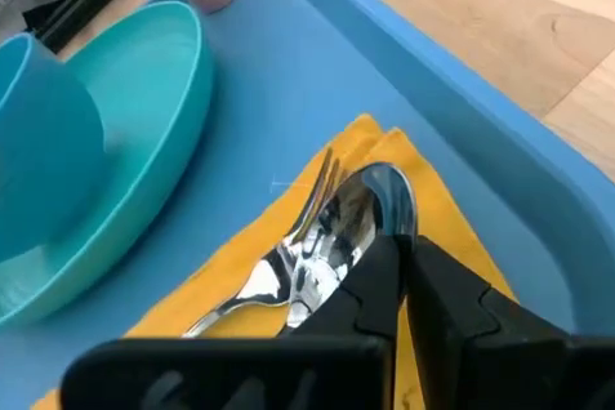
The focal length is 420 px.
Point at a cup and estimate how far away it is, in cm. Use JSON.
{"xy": [23, 154], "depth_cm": 21.0}
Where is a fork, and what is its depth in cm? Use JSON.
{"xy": [264, 292], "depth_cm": 15.3}
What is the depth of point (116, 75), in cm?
33.0
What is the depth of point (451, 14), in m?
0.203
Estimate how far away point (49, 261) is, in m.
0.246
